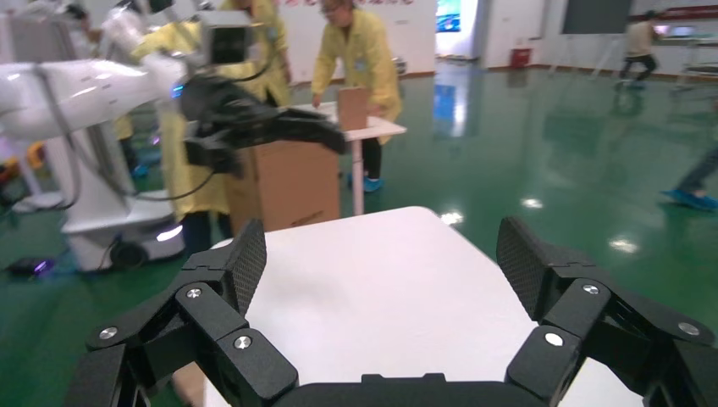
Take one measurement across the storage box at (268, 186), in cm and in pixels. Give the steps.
True size ≈ 44.6 cm
Endpoints: (226, 189), (337, 182)
Size in the image = √((337 - 226)² + (189 - 182)²) = 111 px
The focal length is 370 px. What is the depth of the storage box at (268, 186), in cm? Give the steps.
Distance from the camera = focal length · true size / size in the image = 370 · 44.6 / 111 = 148.7 cm
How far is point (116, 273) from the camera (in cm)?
191.4
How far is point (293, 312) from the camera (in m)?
0.667
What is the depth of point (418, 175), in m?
2.947
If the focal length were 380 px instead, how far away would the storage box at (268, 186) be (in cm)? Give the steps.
Distance from the camera = focal length · true size / size in the image = 380 · 44.6 / 111 = 152.7 cm
